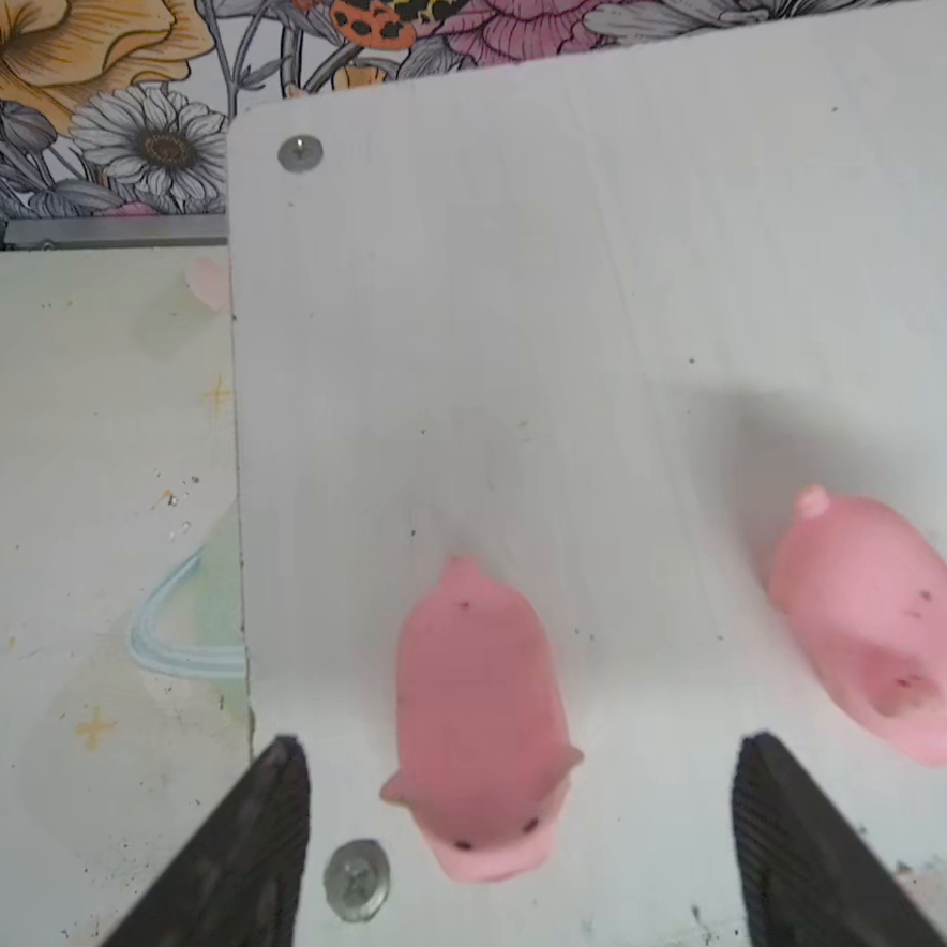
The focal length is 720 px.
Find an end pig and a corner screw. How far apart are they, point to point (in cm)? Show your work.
End pig: at (476, 701), depth ≈ 12.0 cm
Corner screw: at (358, 872), depth ≈ 13.3 cm
Gap across the image ≈ 4.2 cm
Depth gap = 13.3 − 12.0 = 1.3 cm
Distance = √(gap across the image² + depth gap²) = √(4.2² + 1.3²) = 4.4 cm
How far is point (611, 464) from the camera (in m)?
0.164
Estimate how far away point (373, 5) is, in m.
0.450
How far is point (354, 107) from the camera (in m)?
0.203
